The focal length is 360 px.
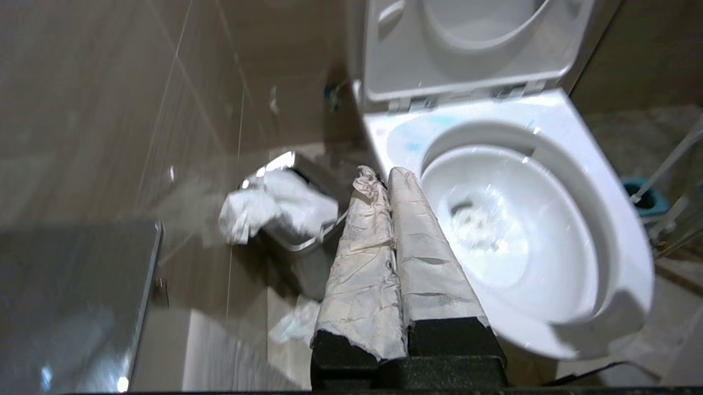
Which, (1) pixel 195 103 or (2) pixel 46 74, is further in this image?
(1) pixel 195 103

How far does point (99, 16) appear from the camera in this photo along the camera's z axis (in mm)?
330

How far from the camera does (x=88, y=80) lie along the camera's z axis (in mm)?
305

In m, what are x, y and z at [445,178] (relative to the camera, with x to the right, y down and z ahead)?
(0.187, -0.052, 0.718)

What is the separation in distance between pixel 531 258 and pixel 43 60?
710 millimetres

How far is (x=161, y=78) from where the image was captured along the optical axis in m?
0.450

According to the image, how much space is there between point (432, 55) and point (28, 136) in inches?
21.08

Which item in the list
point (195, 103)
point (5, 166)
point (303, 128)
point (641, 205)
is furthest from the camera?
point (303, 128)

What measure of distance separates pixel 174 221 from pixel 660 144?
139.2cm

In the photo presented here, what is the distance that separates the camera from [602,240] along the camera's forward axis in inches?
21.68

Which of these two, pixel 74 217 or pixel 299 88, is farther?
pixel 299 88

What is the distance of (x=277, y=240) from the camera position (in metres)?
0.677

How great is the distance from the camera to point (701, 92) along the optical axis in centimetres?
118.0

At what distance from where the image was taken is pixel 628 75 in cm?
107.0

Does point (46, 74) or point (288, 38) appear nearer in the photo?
point (46, 74)

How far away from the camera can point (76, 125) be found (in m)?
0.285

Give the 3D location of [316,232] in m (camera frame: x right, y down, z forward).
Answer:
(-0.068, 0.055, 0.690)

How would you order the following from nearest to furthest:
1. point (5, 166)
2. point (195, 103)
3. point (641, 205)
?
point (5, 166) → point (195, 103) → point (641, 205)

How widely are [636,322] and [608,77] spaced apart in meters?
0.905

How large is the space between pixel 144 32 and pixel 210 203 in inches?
10.72

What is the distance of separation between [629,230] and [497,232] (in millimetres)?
214

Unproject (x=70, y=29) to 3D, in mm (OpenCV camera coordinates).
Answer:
(-230, -143, 288)

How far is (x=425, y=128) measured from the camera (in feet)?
2.082
